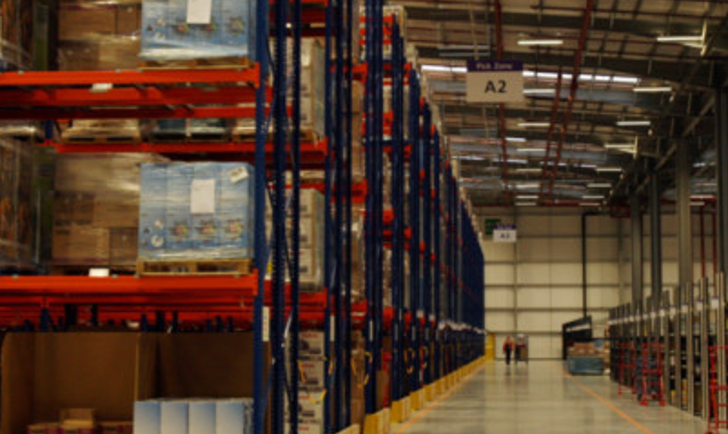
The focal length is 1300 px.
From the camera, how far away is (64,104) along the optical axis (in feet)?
36.0

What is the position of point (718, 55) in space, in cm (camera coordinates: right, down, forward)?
(908, -414, 3292)

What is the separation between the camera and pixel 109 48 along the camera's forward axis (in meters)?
10.7

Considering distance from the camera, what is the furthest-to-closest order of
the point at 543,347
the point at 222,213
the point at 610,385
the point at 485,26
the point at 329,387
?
the point at 543,347
the point at 610,385
the point at 485,26
the point at 329,387
the point at 222,213

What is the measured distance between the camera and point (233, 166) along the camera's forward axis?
32.4 ft

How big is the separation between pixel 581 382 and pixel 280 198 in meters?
33.7

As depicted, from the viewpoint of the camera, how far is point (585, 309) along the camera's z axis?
63.9 meters

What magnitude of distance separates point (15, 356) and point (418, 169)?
13098 millimetres

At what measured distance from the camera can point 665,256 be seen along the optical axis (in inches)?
2516

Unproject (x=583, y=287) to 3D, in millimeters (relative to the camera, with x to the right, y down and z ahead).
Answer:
(10868, 3496, 64222)

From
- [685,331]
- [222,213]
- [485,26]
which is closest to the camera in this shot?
[222,213]

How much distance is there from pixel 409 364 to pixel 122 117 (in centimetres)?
1425

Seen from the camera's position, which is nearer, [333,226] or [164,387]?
[164,387]

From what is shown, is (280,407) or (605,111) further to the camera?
(605,111)

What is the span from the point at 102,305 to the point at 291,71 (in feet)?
16.2

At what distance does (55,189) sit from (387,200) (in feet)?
32.8

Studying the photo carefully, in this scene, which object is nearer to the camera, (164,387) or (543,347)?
(164,387)

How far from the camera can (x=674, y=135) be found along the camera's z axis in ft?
141

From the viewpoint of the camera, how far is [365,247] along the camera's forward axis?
1705cm

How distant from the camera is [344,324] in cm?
1454

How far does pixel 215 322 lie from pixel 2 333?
9.03 meters

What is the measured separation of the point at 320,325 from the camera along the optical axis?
50.4ft

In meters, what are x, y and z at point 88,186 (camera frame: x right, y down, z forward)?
(-2.20, -0.25, 10.42)
